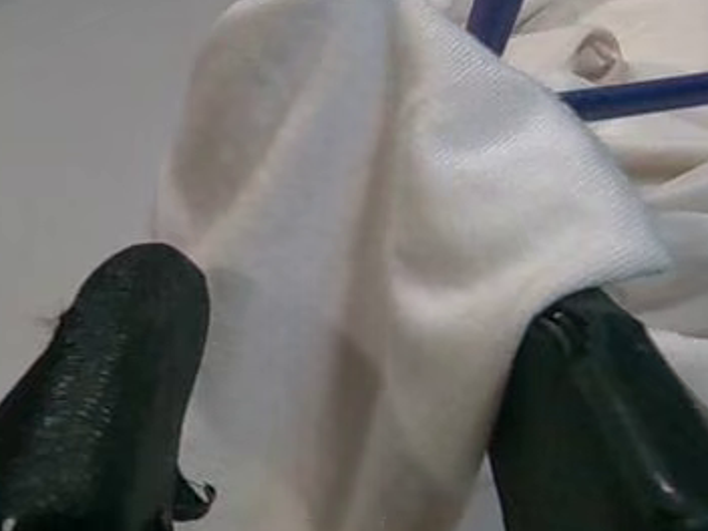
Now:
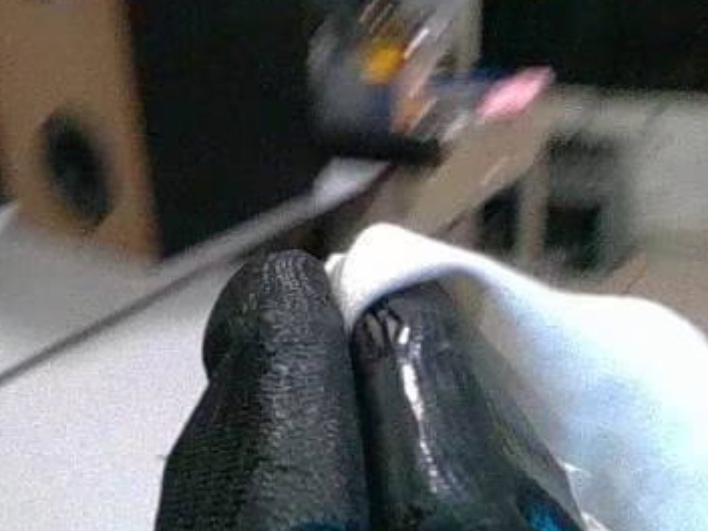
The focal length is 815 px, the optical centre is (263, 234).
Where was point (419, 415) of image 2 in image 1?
on the gripper
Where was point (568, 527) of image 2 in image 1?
on the gripper
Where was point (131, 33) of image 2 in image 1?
out of view
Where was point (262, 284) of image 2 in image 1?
on the gripper
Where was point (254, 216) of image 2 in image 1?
out of view
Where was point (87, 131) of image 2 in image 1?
out of view
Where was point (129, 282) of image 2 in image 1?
out of view
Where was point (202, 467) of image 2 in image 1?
on the gripper
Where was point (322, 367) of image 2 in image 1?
on the gripper
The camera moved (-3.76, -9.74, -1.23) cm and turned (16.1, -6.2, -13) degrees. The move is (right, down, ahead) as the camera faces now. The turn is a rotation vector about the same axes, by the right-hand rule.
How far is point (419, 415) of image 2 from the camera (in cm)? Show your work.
Match in image 1: it moves with the camera, so can't triangulate
Depth ~ 6.5 cm
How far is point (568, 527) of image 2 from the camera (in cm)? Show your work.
Match in image 1: it moves with the camera, so can't triangulate
Depth ~ 6.1 cm
